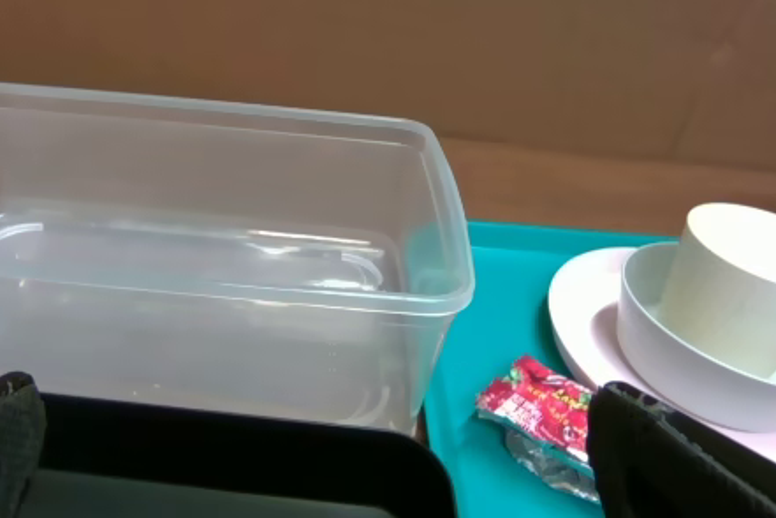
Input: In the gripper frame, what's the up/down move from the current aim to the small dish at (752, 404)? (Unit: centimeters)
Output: The up/down offset of the small dish at (752, 404) from the tool axis, in the tool frame, is 13.7 cm down.
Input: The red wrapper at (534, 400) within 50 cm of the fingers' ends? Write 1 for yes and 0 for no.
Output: 1
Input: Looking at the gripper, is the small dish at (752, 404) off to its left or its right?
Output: To reach the small dish at (752, 404), the hand has to go right.
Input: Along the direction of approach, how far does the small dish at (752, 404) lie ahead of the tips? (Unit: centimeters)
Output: Measured along the approach axis, the fingertips are short of the small dish at (752, 404) by 13.4 cm.
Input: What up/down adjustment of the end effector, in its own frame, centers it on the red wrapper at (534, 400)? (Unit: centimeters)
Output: The up/down move of the end effector in its own frame that lines it up with the red wrapper at (534, 400) is 14.5 cm down.
